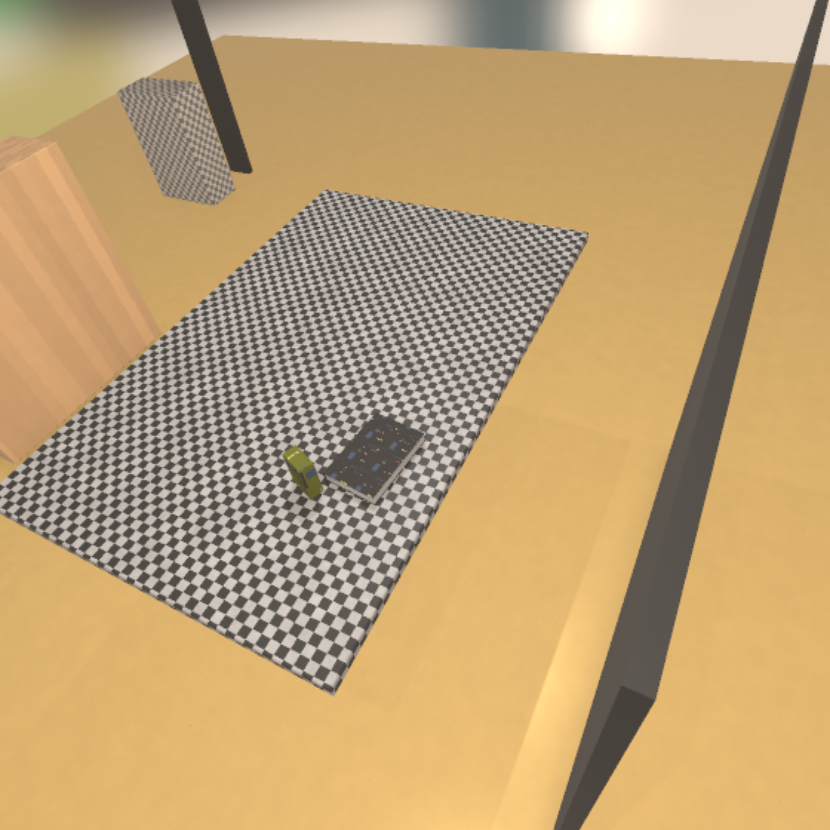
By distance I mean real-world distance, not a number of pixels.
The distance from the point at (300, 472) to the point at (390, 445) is 19.2 cm.
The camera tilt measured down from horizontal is 48 degrees.
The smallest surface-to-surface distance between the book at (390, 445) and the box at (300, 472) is 1.6 cm.
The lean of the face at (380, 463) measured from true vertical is 90 degrees.
